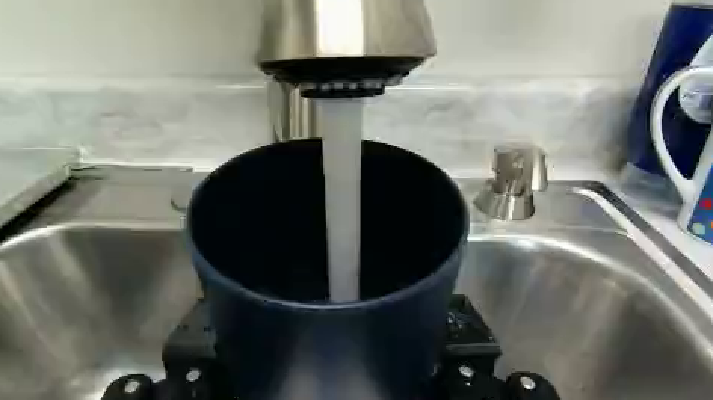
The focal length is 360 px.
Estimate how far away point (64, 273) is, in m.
0.341
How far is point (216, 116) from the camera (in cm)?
40.4
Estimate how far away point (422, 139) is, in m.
0.401
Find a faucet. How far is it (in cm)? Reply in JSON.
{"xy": [505, 196], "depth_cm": 33.3}
